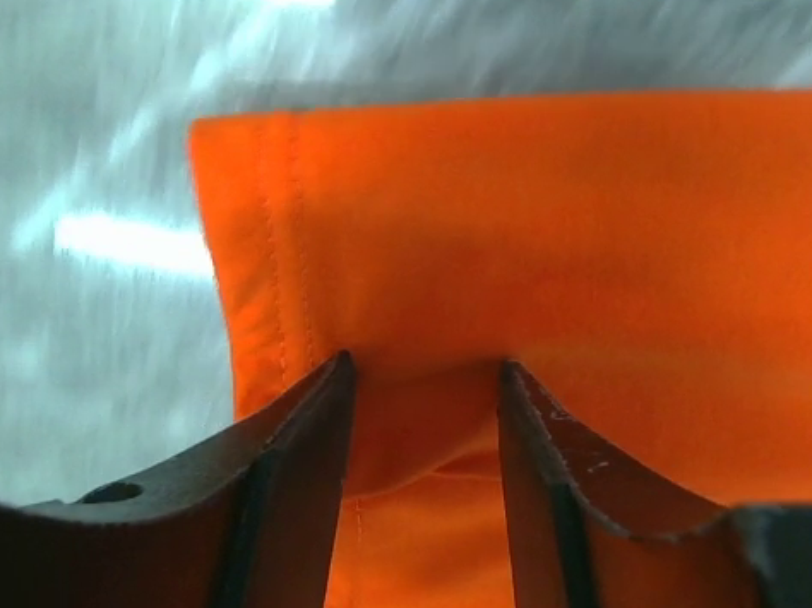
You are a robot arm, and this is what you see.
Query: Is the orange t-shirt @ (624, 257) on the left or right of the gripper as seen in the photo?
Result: right
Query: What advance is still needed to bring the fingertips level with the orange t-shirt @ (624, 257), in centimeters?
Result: 1.4
